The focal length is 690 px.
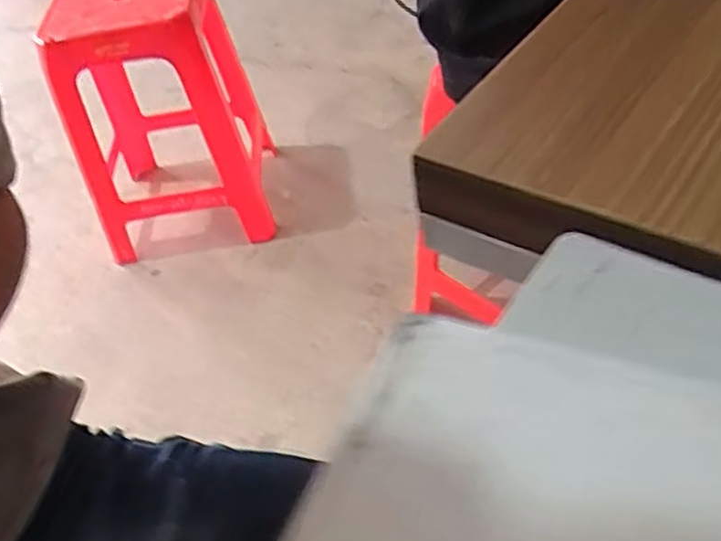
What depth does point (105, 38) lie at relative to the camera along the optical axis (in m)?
1.16

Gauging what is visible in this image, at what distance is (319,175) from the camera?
1.49m

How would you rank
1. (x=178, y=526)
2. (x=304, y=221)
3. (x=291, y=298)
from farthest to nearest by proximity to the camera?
(x=304, y=221) > (x=291, y=298) > (x=178, y=526)

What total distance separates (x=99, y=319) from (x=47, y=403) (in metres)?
0.90

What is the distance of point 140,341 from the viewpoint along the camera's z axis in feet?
3.90

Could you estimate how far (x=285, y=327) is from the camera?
119.6cm

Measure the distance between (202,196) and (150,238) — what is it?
187 mm

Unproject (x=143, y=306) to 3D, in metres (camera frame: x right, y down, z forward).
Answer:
(-0.399, 0.067, 1.274)

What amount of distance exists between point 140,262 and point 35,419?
41.41 inches

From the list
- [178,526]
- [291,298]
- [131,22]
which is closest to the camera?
[178,526]

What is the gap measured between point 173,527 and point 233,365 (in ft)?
2.52

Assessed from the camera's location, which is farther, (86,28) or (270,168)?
(270,168)

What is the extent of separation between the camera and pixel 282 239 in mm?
1377

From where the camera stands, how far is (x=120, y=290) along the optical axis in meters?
1.33

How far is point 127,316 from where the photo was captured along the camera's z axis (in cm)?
124.8

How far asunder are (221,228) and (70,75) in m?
0.38

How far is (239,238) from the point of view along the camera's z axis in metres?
1.38

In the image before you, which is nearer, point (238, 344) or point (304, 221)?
point (238, 344)

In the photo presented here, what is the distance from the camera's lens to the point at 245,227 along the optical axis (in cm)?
135.9

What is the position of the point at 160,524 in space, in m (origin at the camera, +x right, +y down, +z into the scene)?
(-0.115, 0.145, 0.390)

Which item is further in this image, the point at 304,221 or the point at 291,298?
the point at 304,221

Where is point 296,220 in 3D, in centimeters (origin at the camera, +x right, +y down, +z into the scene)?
(-13.6, -10.4, 146.7)

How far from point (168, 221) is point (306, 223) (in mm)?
285
